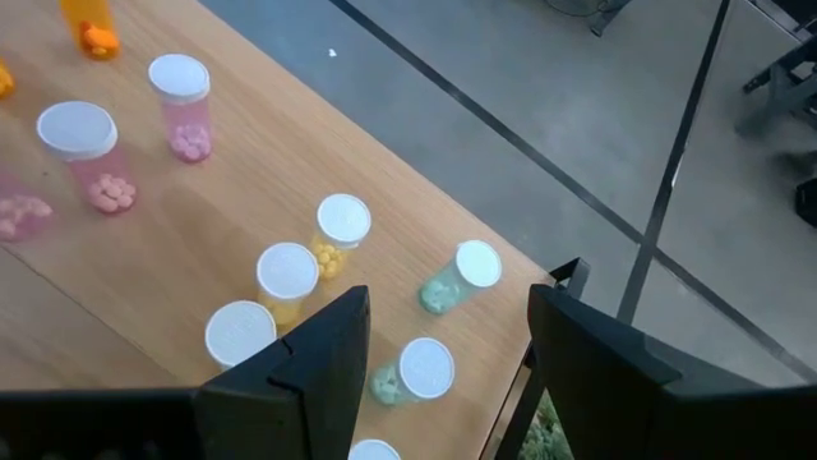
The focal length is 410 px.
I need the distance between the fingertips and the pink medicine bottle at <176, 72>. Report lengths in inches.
7.4 in.

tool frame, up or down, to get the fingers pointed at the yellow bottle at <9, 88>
In gripper coordinates, the vertical direction toward the yellow bottle at <9, 88> is up.

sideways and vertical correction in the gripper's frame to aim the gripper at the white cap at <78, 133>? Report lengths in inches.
To center the white cap at <78, 133> on the tool axis, the gripper moves 6.1 in to the left and 1.3 in up.

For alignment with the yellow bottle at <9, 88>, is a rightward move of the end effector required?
Nope

